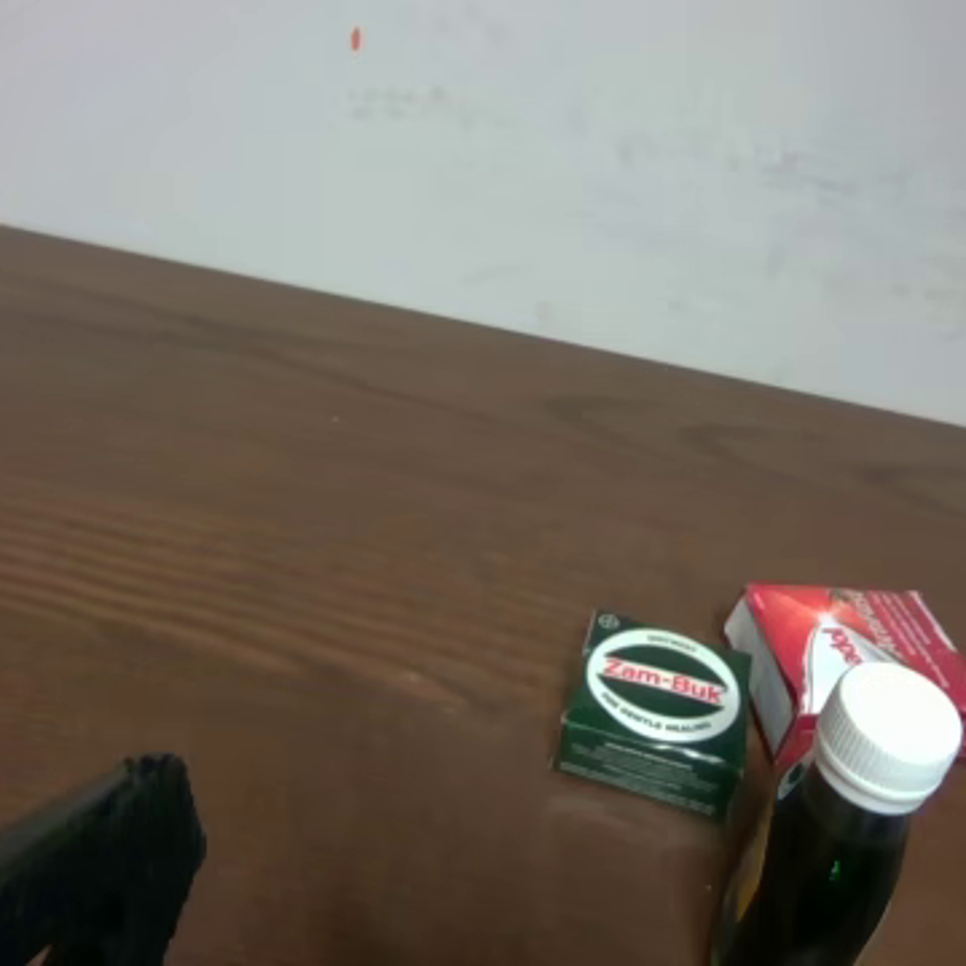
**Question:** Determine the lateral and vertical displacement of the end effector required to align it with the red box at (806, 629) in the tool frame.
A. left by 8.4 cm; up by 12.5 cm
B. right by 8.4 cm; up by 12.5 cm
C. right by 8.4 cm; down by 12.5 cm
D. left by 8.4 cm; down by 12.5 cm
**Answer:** C

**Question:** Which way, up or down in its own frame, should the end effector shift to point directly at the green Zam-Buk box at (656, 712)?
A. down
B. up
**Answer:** A

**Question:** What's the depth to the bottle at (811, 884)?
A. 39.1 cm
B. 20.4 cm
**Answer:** B

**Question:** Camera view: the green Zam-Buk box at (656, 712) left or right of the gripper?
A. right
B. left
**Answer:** A

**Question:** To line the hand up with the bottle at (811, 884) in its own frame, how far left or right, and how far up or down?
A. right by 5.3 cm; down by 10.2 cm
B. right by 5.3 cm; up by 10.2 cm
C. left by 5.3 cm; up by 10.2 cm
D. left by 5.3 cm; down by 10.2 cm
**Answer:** A

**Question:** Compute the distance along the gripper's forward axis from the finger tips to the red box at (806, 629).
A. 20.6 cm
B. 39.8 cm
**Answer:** A

